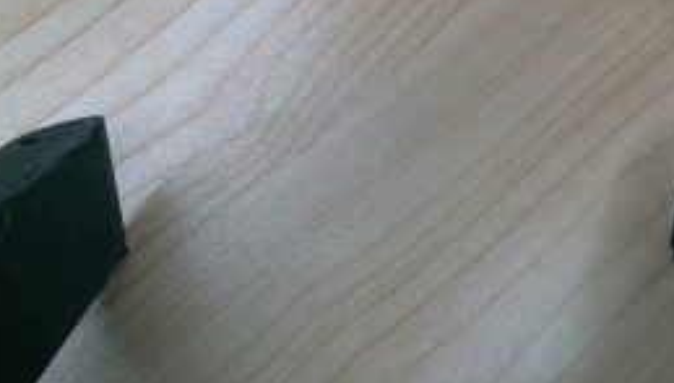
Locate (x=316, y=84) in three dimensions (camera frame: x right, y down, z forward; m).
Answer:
(-0.004, -0.020, 0.107)

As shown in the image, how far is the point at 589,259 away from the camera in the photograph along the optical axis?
95mm

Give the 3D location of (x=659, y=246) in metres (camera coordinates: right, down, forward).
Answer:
(0.056, 0.010, 0.096)

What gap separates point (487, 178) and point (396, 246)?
0.068 feet

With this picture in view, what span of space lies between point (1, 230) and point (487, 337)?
7.0cm

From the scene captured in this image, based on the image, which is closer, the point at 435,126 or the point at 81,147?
the point at 81,147

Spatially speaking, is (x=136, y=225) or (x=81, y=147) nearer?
(x=81, y=147)

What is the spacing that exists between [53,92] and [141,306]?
0.045 meters

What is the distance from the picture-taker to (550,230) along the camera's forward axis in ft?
0.318

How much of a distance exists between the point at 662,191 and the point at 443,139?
0.132 ft

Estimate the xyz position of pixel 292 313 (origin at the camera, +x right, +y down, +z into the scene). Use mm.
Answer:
(-7, 20, 94)

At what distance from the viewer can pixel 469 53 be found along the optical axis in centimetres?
10.8

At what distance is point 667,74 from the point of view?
10.6 cm

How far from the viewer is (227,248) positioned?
0.320 ft

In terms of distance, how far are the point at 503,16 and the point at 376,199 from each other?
0.047 m

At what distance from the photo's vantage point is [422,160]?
4.00 inches

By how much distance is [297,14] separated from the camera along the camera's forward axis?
0.112 m

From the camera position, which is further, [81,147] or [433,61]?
[433,61]

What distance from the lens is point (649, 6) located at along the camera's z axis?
0.111 m

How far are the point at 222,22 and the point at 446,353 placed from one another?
7.5 cm

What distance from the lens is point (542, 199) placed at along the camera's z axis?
3.89 inches
